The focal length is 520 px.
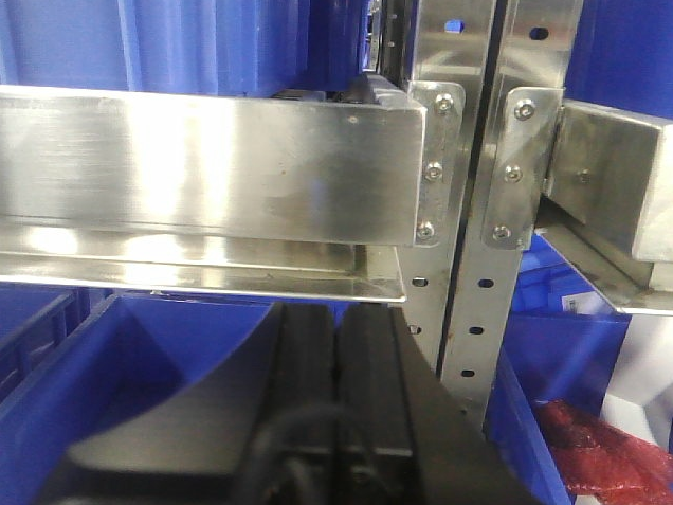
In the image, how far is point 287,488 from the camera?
0.069 metres

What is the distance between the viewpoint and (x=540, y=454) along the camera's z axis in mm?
551

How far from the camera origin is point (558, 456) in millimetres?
826

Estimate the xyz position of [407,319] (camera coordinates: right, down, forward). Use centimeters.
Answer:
(6.3, 5.9, 46.8)

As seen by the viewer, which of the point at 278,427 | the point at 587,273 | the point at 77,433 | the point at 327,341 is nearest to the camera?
the point at 278,427

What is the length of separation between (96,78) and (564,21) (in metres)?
0.289

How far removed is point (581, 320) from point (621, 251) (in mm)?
671

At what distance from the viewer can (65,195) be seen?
26.6 cm

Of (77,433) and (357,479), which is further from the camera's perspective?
(77,433)

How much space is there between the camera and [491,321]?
1.502ft

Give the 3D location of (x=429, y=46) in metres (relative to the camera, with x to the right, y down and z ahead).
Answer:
(0.064, -0.143, 0.358)

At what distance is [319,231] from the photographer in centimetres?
26.6

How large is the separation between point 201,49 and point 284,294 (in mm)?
133

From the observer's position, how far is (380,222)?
268 mm

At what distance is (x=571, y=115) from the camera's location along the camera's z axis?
1.020 ft

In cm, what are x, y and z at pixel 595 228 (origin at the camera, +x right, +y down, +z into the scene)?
(15.7, -1.5, 32.3)

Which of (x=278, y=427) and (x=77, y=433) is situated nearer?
(x=278, y=427)

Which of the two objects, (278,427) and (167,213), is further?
(167,213)

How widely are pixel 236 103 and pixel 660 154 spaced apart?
0.206 metres

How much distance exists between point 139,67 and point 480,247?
28.1cm

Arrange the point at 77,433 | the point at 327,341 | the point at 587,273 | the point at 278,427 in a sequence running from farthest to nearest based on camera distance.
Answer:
the point at 77,433 > the point at 587,273 > the point at 327,341 > the point at 278,427

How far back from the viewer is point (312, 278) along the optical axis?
28.6 centimetres

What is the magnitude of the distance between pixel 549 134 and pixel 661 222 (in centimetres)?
10.8
